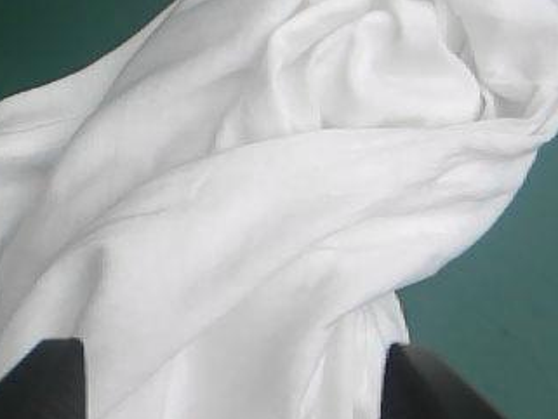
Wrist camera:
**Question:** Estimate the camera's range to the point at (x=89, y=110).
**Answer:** 30.3 cm.

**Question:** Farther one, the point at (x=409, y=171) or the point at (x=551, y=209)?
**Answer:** The point at (x=551, y=209).

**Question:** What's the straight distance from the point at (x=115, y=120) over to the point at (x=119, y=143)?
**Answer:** 0.8 cm.

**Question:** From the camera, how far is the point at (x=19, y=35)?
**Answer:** 31.3 cm.

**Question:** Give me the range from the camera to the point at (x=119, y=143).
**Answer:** 28.1 cm.

